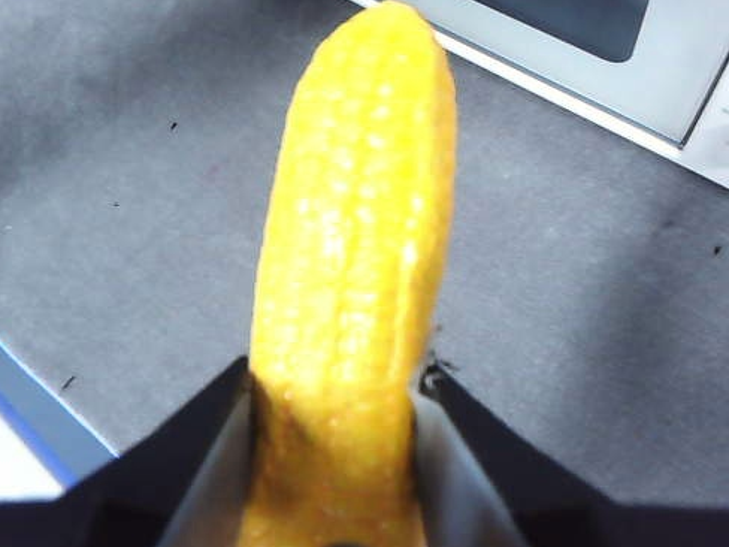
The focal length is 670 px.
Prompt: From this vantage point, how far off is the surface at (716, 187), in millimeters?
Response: About 335 millimeters.

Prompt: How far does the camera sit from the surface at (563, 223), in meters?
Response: The surface at (563, 223) sits about 0.341 meters away.

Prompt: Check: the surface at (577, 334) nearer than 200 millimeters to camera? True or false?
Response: False

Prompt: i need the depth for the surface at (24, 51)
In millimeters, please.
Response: It's 431 millimeters away.

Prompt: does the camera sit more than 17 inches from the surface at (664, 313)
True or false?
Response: False

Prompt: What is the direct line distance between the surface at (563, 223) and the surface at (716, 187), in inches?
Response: They're about 2.9 inches apart.

